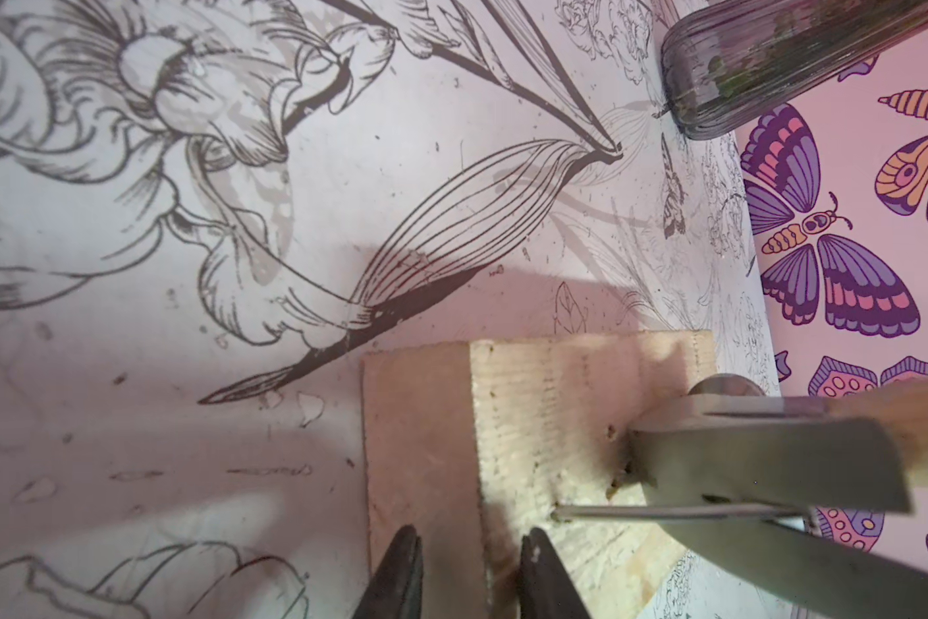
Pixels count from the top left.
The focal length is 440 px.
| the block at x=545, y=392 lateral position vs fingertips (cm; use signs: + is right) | 2 |
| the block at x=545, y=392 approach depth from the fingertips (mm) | 29 |
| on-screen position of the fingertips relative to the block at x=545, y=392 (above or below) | below |
